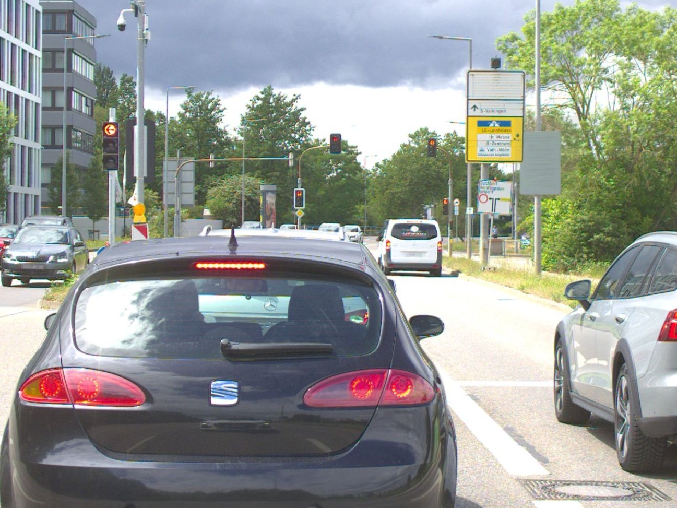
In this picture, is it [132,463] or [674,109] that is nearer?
[132,463]

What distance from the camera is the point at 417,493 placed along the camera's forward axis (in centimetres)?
626

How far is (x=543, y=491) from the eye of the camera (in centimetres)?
1035

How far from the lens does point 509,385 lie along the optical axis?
17.3 m

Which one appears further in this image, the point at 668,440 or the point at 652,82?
the point at 652,82

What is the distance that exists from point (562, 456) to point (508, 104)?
56.4 metres

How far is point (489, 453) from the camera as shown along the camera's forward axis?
1194 centimetres

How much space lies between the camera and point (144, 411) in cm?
635

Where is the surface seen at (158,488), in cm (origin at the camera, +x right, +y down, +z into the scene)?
(-63, 81, 622)

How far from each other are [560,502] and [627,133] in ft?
233

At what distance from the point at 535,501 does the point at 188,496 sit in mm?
3994

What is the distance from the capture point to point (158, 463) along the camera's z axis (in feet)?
20.6

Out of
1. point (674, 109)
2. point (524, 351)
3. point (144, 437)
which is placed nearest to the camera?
point (144, 437)

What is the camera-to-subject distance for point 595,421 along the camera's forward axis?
13.7 meters

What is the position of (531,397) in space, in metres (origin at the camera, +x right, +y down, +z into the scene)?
(1.75, 1.29, 16.27)

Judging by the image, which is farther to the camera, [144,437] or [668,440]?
[668,440]

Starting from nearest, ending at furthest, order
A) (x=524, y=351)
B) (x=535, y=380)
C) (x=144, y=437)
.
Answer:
1. (x=144, y=437)
2. (x=535, y=380)
3. (x=524, y=351)

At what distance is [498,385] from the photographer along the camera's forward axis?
56.7 ft

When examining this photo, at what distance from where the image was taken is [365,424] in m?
6.37

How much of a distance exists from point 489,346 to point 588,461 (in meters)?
11.3

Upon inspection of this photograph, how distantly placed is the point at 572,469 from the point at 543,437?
1798mm

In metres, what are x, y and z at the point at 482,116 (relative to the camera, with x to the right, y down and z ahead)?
(5.41, -5.14, 67.30)

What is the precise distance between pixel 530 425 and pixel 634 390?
2710 millimetres
